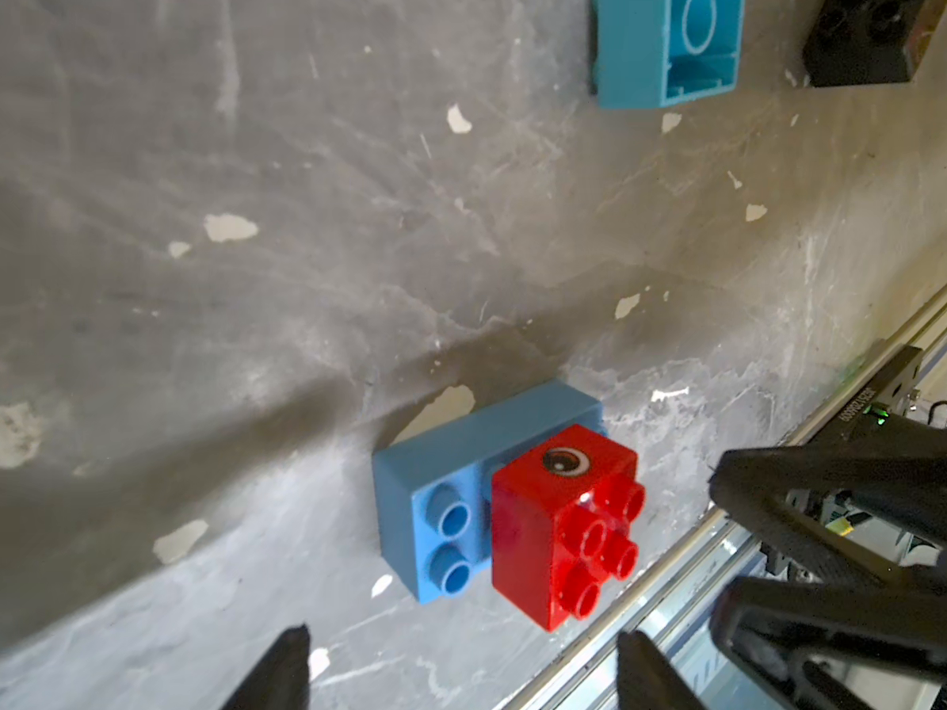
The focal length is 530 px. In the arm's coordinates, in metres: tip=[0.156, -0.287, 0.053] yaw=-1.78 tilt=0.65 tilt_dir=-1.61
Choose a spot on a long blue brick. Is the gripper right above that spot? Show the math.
Long blue brick: at (432, 490)
Going straight down, the gripper lands at: (340, 520)
Offset right in the image ≈ 0.015 m
Offset up in the image ≈ 0.012 m
Image right, in the arm's axes = (cos(yaw), sin(yaw)) = (cos(-1.78), sin(-1.78)) = (-0.208, -0.978)
Image up, in the arm's axes = (-sin(yaw), cos(yaw)) = (0.978, -0.208)
Move = offset right · image right + offset up · image up = 0.015 · (-0.208, -0.978) + 0.012 · (0.978, -0.208) = (0.009, -0.017) m
New position = tip + move = (0.156, -0.287) + (0.009, -0.017) = (0.165, -0.304) m
Distance to move = √(0.009² + (-0.017)²) = 0.019 m
Lined up (within 0.02 m)? 0.019 < 0.02, so yes
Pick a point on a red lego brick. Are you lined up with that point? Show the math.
Red lego brick: at (567, 523)
Going straight down, the gripper lands at: (340, 520)
Offset right in the image ≈ 0.033 m
Offset up in the image ≈ 0.010 m
Image right, in the arm's axes = (cos(yaw), sin(yaw)) = (cos(-1.78), sin(-1.78)) = (-0.208, -0.978)
Image up, in the arm's axes = (-sin(yaw), cos(yaw)) = (0.978, -0.208)
Move = offset right · image right + offset up · image up = 0.033 · (-0.208, -0.978) + 0.010 · (0.978, -0.208) = (0.003, -0.034) m
New position = tip + move = (0.156, -0.287) + (0.003, -0.034) = (0.159, -0.321) m
Distance to move = √(0.003² + (-0.034)²) = 0.034 m
Lined up (within 0.02 m)? 0.034 ≥ 0.02, so no
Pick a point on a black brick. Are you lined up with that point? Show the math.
Black brick: at (876, 18)
Going straight down, the gripper lands at: (340, 520)
Offset right in the image ≈ 0.198 m
Offset up in the image ≈ 0.117 m
Image right, in the arm's axes = (cos(yaw), sin(yaw)) = (cos(-1.78), sin(-1.78)) = (-0.208, -0.978)
Image up, in the arm's axes = (-sin(yaw), cos(yaw)) = (0.978, -0.208)
Move = offset right · image right + offset up · image up = 0.198 · (-0.208, -0.978) + 0.117 · (0.978, -0.208) = (0.073, -0.218) m
New position = tip + move = (0.156, -0.287) + (0.073, -0.218) = (0.229, -0.505) m
Distance to move = √(0.073² + (-0.218)²) = 0.230 m
Lined up (within 0.02 m)? 0.230 ≥ 0.02, so no
